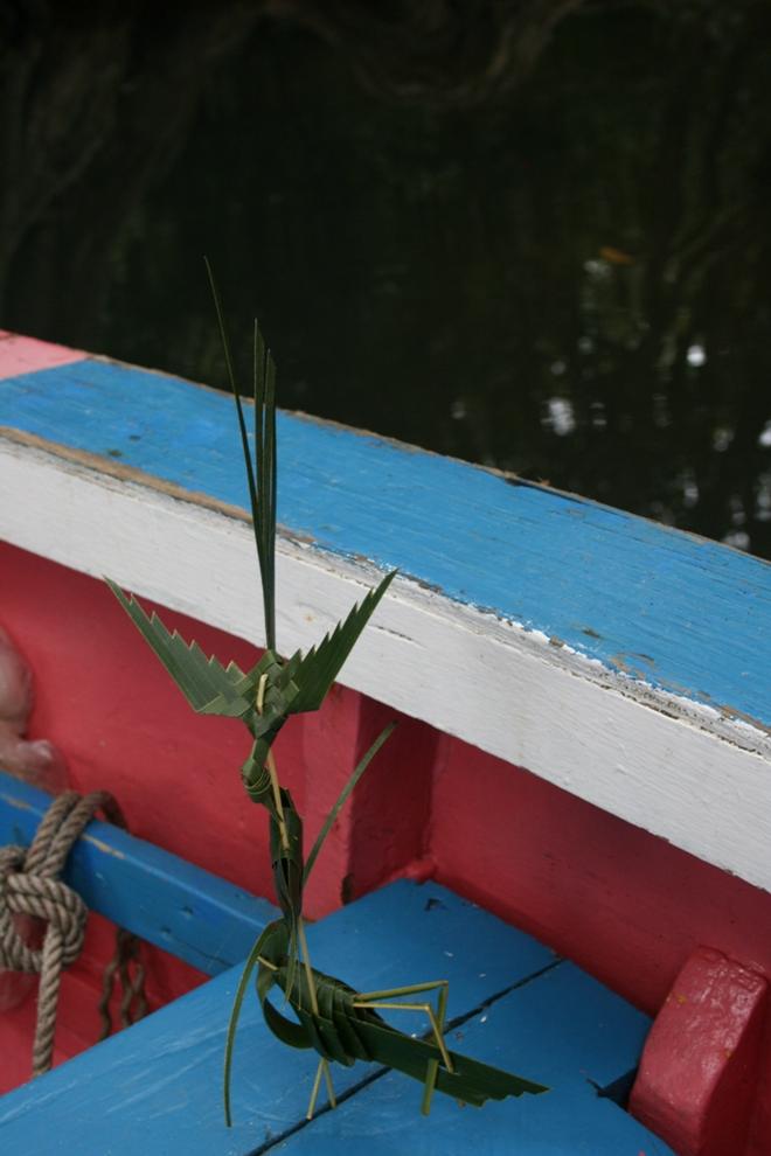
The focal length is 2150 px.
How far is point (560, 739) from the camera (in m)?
1.127
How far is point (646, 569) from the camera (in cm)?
121.8
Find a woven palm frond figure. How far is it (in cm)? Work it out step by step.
Location: (266, 712)
Opposite edges: (208, 269), (424, 1109)
Span in pixels = sqrt((424 - 208)**2 + (1109 - 269)**2) = 867 px
Actual span ~ 41.0 cm
Distance from the camera = focal length * actual span / span in pixels = 2150 * 41.0 / 867 = 101.7 cm
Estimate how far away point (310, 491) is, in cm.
132.5
